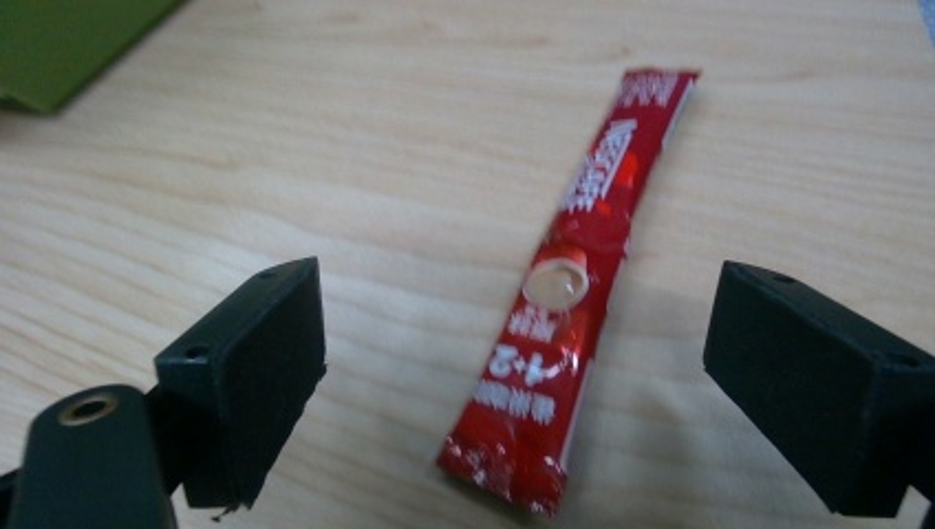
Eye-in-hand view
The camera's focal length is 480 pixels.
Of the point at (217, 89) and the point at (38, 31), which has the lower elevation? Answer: The point at (217, 89).
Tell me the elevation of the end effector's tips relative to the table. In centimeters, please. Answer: 1.6 cm.
